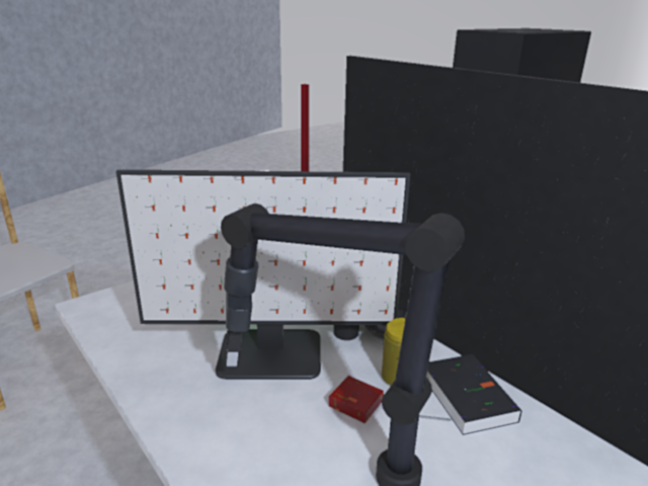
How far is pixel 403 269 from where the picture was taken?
168.4 centimetres

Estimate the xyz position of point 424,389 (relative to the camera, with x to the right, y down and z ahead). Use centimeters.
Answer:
(14.8, 21.5, 75.0)

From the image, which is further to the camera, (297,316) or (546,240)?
(546,240)

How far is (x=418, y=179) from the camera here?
1.53 meters

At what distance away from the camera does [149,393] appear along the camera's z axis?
1005mm

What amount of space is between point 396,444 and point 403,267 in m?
0.94

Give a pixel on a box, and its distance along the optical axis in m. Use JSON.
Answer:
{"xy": [355, 399], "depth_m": 0.959}

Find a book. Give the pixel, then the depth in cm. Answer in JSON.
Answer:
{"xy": [471, 395], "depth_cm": 97.1}

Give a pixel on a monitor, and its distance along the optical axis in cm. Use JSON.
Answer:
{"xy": [289, 273], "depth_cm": 103.3}

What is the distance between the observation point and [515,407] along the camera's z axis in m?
0.94

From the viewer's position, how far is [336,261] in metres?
1.02

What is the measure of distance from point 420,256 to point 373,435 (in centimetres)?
43.8

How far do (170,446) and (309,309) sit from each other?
1.204 feet

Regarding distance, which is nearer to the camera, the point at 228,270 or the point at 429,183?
the point at 228,270

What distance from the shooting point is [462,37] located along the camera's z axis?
7.071ft

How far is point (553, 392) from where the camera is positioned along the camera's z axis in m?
1.36

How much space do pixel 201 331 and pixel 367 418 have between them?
46.0 cm

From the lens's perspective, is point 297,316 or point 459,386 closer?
point 459,386

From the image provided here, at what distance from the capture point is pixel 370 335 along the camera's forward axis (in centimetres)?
119.3

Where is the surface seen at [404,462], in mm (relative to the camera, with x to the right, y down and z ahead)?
(124, 338, 787)
